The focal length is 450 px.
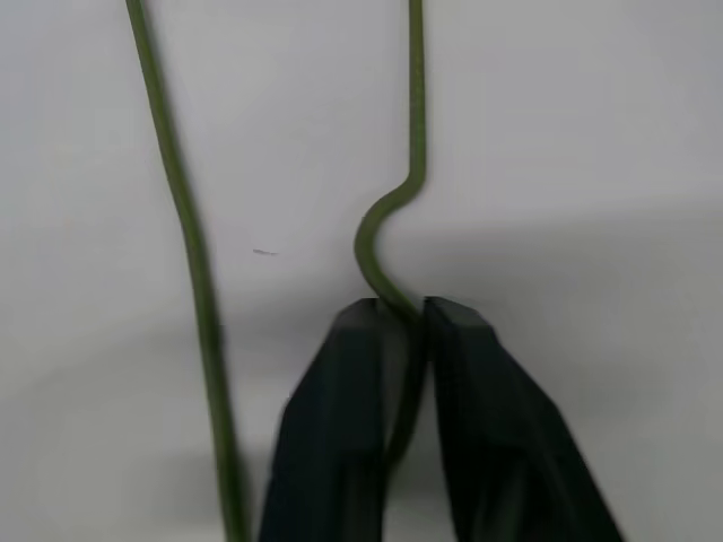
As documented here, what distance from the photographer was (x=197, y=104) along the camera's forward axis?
0.354ft

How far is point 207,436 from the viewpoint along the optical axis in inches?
3.87

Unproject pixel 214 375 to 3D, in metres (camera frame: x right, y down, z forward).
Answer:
(-0.032, 0.023, 0.100)

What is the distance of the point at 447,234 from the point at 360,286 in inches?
0.89

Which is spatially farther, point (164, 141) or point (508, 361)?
point (164, 141)

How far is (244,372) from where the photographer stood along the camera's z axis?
0.327ft

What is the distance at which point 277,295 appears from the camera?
0.333 feet

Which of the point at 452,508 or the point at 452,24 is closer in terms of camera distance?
the point at 452,508

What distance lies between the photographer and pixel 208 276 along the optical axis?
10.2 cm

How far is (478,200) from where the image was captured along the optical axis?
0.101 meters

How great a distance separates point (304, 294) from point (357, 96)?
4.8 cm

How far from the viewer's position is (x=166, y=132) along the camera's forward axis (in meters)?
0.105

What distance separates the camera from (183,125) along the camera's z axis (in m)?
0.108

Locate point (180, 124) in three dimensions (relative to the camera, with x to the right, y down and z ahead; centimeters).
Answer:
(-4.3, -3.5, 10.8)

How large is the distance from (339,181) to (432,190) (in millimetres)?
21

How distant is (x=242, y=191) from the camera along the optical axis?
0.105m

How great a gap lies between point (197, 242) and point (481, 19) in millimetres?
86

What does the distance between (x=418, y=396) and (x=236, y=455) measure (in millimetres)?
42

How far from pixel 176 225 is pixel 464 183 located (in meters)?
0.068

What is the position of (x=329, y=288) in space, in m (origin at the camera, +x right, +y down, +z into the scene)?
(-0.007, 0.004, 0.101)
